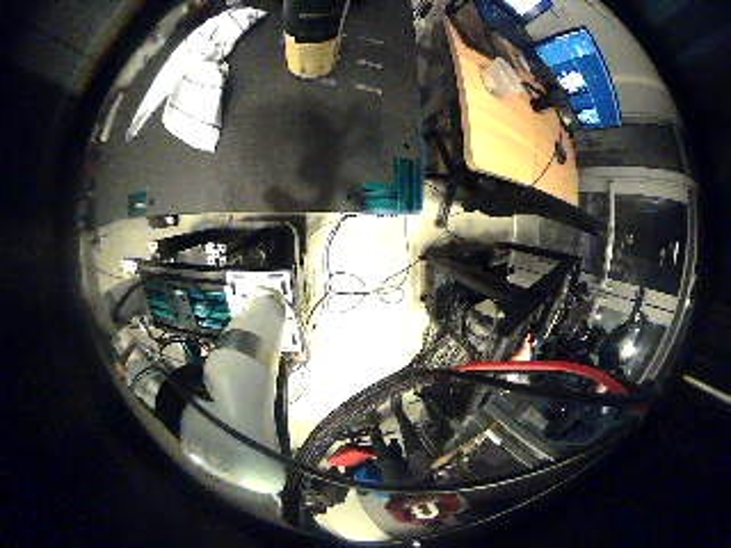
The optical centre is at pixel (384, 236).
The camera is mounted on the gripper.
Q: What distance is the spot at pixel (314, 325) from the camera at?
[a] 100.9 centimetres
[b] 47.7 centimetres
[c] 213.6 centimetres
A: [a] 100.9 centimetres
Q: Who's closer to the camera, the spot at pixel (279, 172) or the spot at pixel (384, 227)?
[a] the spot at pixel (279, 172)
[b] the spot at pixel (384, 227)
A: [a] the spot at pixel (279, 172)
Q: If I'm looking through this camera, how far away is the spot at pixel (259, 361)?
[a] 3.8 centimetres
[b] 14.1 centimetres
[c] 7.3 centimetres
A: [b] 14.1 centimetres
Q: Does the spot at pixel (407, 97) or the spot at pixel (501, 250) sit farther from the camera?
[a] the spot at pixel (407, 97)
[b] the spot at pixel (501, 250)
A: [b] the spot at pixel (501, 250)
Q: Need depth of the spot at pixel (295, 339) from the camera.
[a] 15.3 centimetres
[b] 29.8 centimetres
A: [b] 29.8 centimetres
